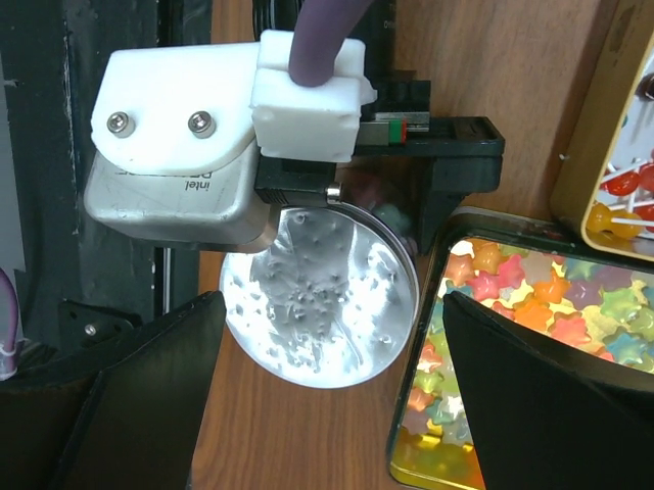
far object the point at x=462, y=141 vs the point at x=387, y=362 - the point at x=387, y=362
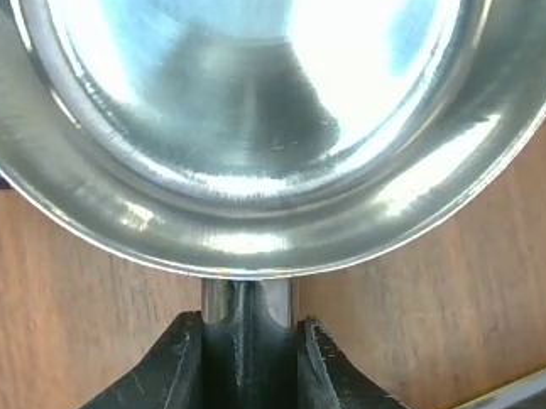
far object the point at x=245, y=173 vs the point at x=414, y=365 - the point at x=414, y=365
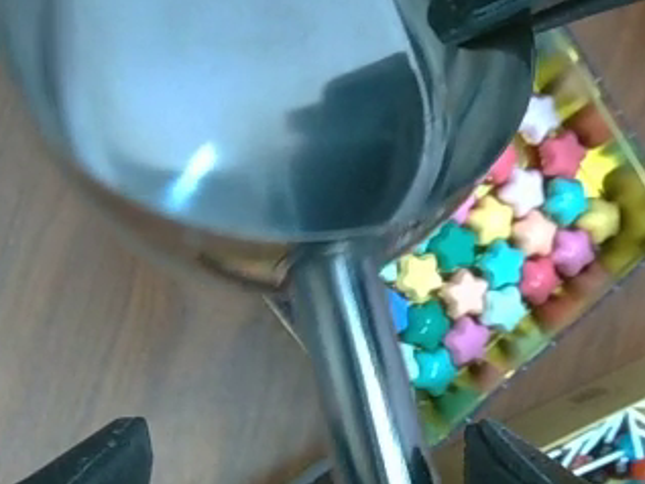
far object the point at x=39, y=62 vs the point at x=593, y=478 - the point at x=593, y=478
